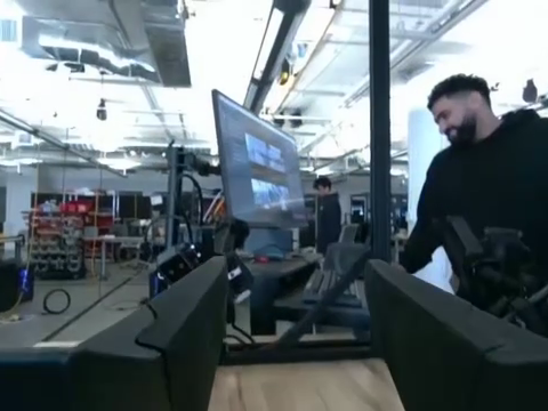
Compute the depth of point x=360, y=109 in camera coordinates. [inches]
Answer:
155.2 inches
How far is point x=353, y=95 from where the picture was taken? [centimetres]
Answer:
381.5 centimetres
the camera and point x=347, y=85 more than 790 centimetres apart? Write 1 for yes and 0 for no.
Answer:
0
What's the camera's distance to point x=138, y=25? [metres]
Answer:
2.709 metres
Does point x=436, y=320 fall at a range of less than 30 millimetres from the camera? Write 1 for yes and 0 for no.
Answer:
0
